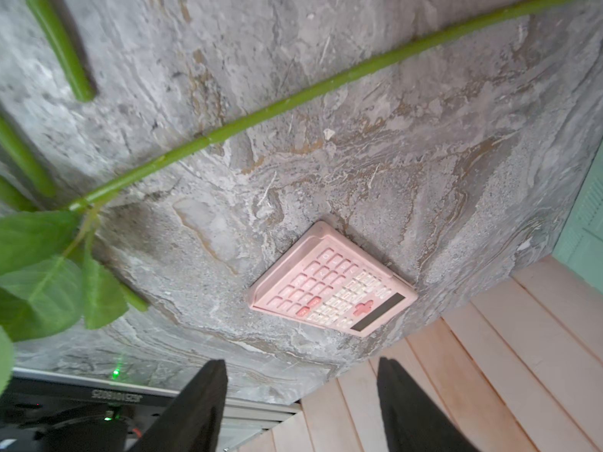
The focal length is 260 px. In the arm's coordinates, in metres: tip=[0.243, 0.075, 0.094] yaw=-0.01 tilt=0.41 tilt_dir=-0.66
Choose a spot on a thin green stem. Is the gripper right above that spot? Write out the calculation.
Thin green stem: at (3, 190)
Spot straight below the gripper: (259, 220)
Offset right in the image ≈ -0.101 m
Offset up in the image ≈ 0.043 m
Image right, in the arm's axes = (cos(yaw), sin(yaw)) = (cos(-0.01), sin(-0.01)) = (1.000, -0.010)
Image up, in the arm's axes = (-sin(yaw), cos(yaw)) = (0.010, 1.000)
Move = offset right × image right + offset up × image up = -0.101 × (1.000, -0.010) + 0.043 × (0.010, 1.000) = (-0.101, 0.044) m
New position = tip + move = (0.243, 0.075) + (-0.101, 0.044) = (0.142, 0.119) m
Distance to move = √((-0.101)² + 0.044²) = 0.110 m
Lined up (within 0.02 m)? 0.110 ≥ 0.02, so no
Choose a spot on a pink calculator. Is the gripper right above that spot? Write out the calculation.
Pink calculator: at (327, 288)
Spot straight below the gripper: (259, 220)
Offset right in the image ≈ 0.044 m
Offset up in the image ≈ -0.065 m
Image right, in the arm's axes = (cos(yaw), sin(yaw)) = (cos(-0.01), sin(-0.01)) = (1.000, -0.010)
Image up, in the arm's axes = (-sin(yaw), cos(yaw)) = (0.010, 1.000)
Move = offset right × image right + offset up × image up = 0.044 × (1.000, -0.010) + (-0.065) × (0.010, 1.000) = (0.043, -0.065) m
New position = tip + move = (0.243, 0.075) + (0.043, -0.065) = (0.286, 0.010) m
Distance to move = √(0.043² + (-0.065)²) = 0.078 m
Lined up (within 0.02 m)? 0.078 ≥ 0.02, so no
